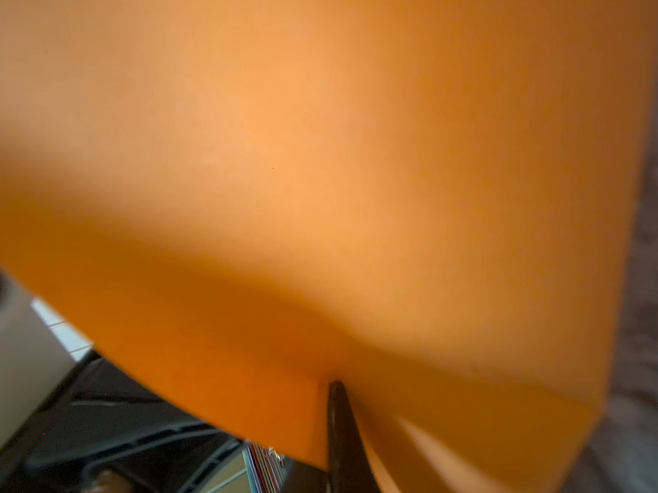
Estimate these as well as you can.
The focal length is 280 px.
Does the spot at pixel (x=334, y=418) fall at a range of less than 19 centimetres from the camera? Yes
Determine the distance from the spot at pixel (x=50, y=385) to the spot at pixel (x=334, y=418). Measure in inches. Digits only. 4.5
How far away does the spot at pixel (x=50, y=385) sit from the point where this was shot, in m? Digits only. 0.109
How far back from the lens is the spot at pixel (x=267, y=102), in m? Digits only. 0.054
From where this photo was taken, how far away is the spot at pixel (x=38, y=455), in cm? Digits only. 8.1
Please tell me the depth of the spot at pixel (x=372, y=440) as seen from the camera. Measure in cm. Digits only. 9.1
